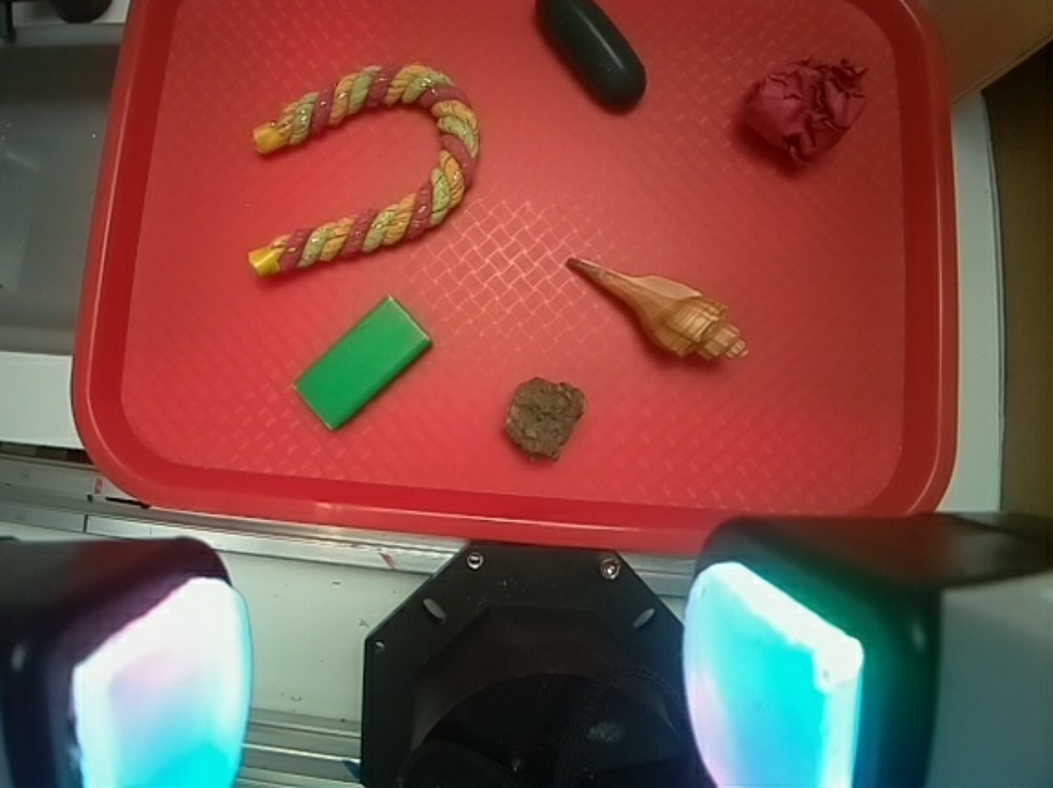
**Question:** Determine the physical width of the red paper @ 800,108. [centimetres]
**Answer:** It's about 4.5 cm across.

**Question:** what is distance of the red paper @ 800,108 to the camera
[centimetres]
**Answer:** I'd say 26.4 cm.

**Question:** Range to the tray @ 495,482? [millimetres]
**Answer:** Estimated at 281 mm.

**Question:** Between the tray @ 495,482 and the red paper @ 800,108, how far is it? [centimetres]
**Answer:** It's about 22.2 cm.

